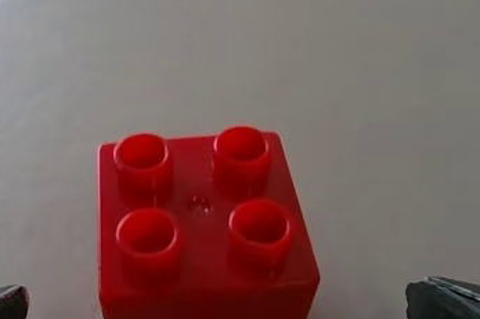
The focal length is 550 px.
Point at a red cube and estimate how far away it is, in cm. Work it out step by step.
Location: (209, 268)
Opposite edges: (100, 269), (312, 250)
Size in pixels = sqrt((312 - 100)^2 + (269 - 250)^2) = 213 px
Physical size ≈ 3.2 cm
Depth = focal length * physical size / size in pixels = 550 * 3.2 / 213 = 8.3 cm
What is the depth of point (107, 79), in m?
0.155
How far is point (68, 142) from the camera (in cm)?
14.1
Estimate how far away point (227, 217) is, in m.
0.085
